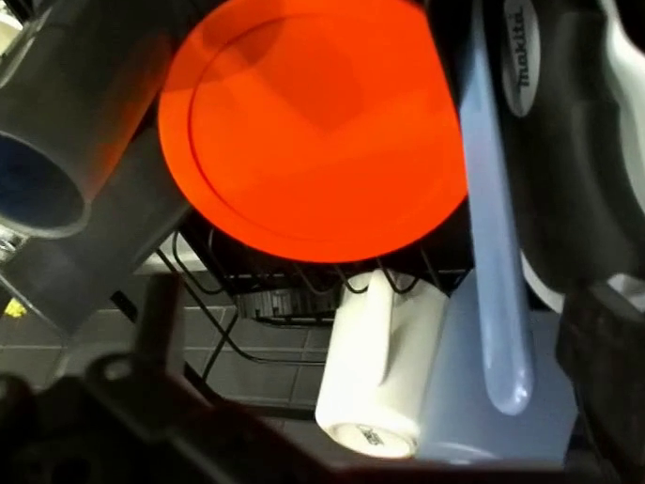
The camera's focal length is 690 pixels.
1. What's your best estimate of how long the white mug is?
Roughly 12cm at its longest.
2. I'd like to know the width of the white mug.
The white mug: about 7cm.
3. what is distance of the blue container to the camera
It's about 39cm away.
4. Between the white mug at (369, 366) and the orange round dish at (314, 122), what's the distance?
Best guess: 17cm.
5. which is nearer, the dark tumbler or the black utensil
The black utensil, by the look of it.
